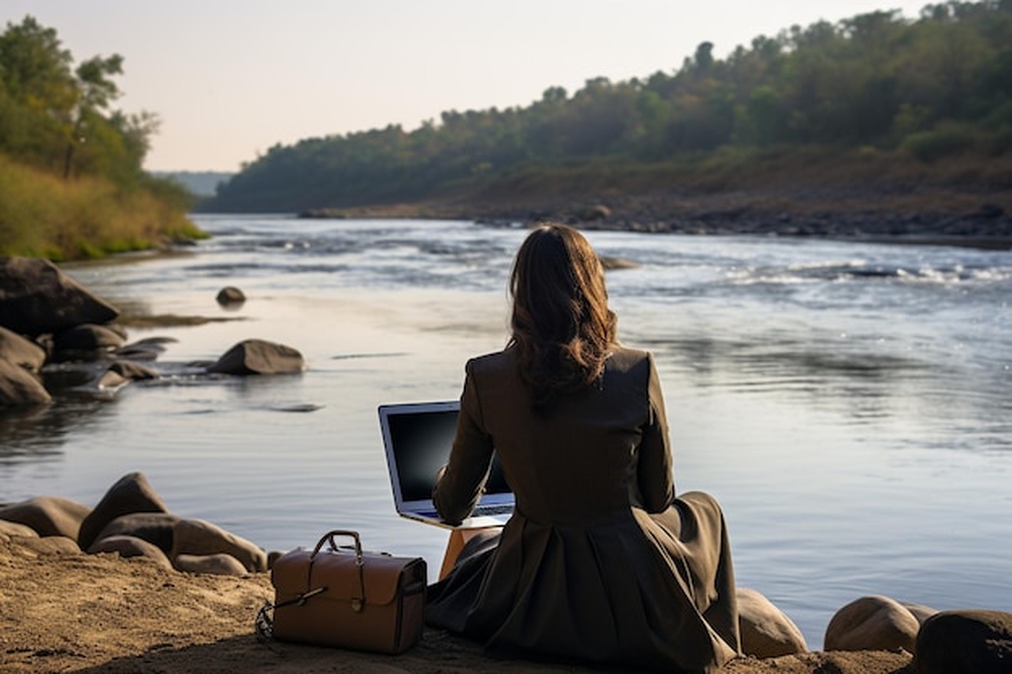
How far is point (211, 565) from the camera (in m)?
6.45
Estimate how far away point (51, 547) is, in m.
6.55
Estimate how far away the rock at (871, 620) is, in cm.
545.7
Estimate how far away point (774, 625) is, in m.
5.41
